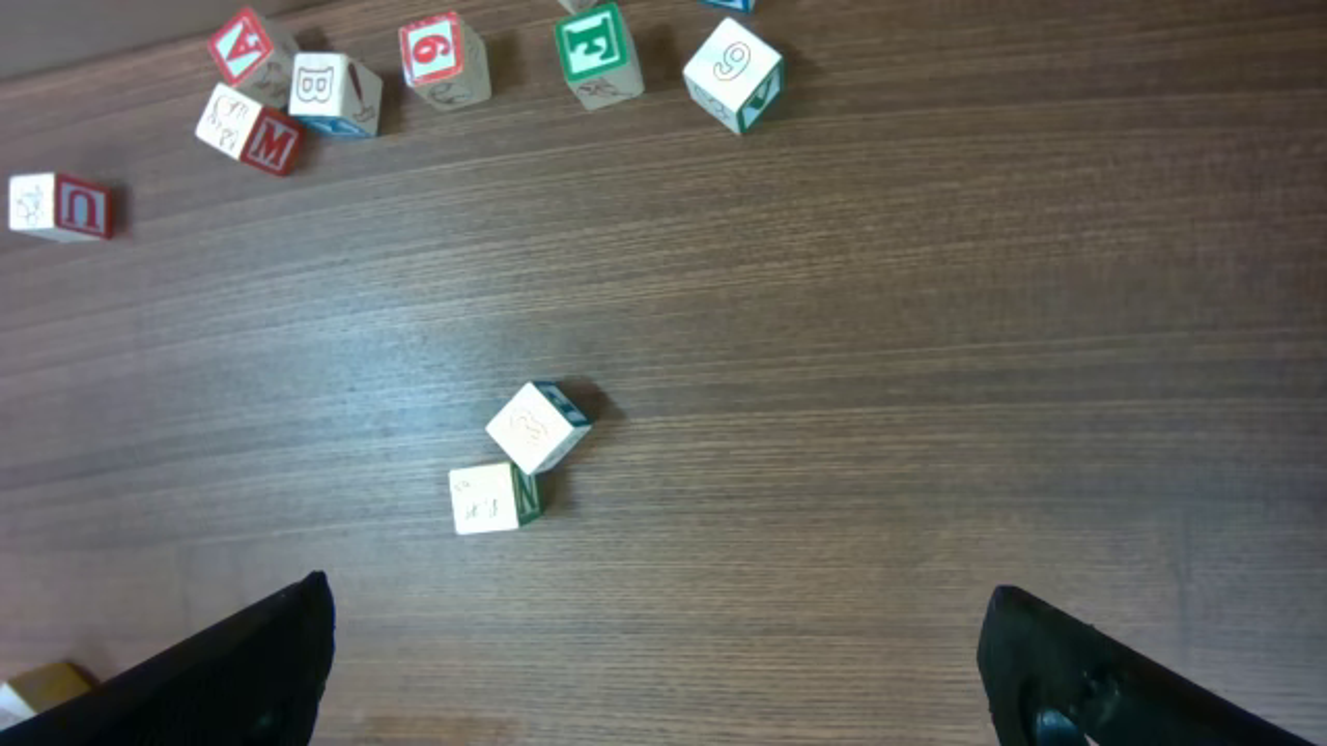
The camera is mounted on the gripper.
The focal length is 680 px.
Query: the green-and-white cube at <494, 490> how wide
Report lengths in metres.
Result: 0.037 metres
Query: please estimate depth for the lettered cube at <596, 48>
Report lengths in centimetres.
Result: 29.2 centimetres
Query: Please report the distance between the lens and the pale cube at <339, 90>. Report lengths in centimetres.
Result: 31.7 centimetres
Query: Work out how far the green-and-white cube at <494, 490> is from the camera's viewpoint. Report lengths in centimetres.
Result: 29.7 centimetres
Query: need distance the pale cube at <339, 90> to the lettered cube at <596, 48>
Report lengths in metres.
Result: 0.127 metres
